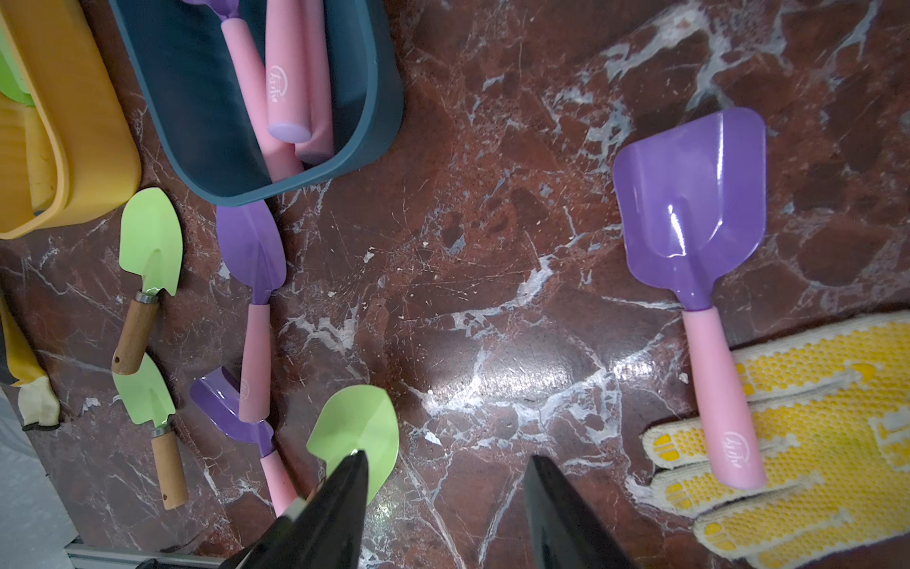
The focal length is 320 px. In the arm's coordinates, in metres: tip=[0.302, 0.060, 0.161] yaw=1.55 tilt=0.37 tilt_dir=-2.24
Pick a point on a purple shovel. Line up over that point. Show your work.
Purple shovel: pixel (690, 174)
Spot straight below the gripper: (508, 306)
Gap right in the picture ≈ 0.097 m
Gap up in the picture ≈ 0.086 m
Picture right, in the arm's axes = (cos(yaw), sin(yaw)) = (cos(1.55), sin(1.55)) = (0.021, 1.000)
Picture up, in the arm's axes = (-sin(yaw), cos(yaw)) = (-1.000, 0.021)
Move = gap right × picture right + gap up × picture up = 0.097 × (0.021, 1.000) + 0.086 × (-1.000, 0.021) = (-0.084, 0.099) m
Goal = tip + move = (0.302, 0.060) + (-0.084, 0.099) = (0.218, 0.159) m
Distance to move = √((-0.084)² + 0.099²) = 0.130 m
Lined up to begin with (within 0.02 m)? 0.130 ≥ 0.02, so no
